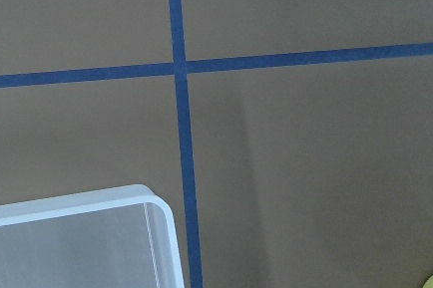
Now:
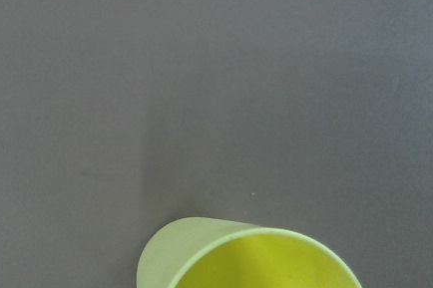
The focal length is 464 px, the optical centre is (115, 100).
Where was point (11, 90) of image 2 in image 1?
[324, 200]
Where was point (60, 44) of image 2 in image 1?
[350, 167]
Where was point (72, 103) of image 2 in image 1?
[363, 203]
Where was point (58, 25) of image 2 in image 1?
[347, 156]
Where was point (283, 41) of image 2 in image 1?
out of view
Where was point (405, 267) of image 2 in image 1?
out of view
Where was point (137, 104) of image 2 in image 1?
[404, 199]
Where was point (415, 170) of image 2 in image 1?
out of view
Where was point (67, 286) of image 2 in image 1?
out of view
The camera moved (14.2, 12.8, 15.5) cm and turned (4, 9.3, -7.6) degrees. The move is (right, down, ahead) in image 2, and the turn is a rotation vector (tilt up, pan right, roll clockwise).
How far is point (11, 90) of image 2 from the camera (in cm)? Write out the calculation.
Same point in image 1: (324, 200)
Lens distortion: small
Corrected for the turn = (324, 200) rotated by (-4, -9.3, 7.6) degrees = (226, 249)
Disparity in x = 226 - 11 = 215 px
Pixels from centre = 226 - 115 = 111 px
Depth = (focal length · move right - pixels from centre · move ahead) / disparity = (464 · 14.2 - 111 · 15.5) / 215 = (6588.8 - 1720.5) / 215 = 4868.3 / 215 = 22.6 cm
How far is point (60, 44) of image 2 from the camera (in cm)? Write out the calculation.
Same point in image 1: (350, 167)
Lens distortion: small
Corrected for the turn = (350, 167) rotated by (-4, -9.3, 7.6) degrees = (252, 219)
Disparity in x = 252 - 60 = 192 px
Pixels from centre = 252 - 115 = 137 px
Depth = (focal length · move right - pixels from centre · move ahead) / disparity = (464 · 14.2 - 137 · 15.5) / 192 = (6588.8 - 2123.5) / 192 = 4465.3 / 192 = 23.3 cm
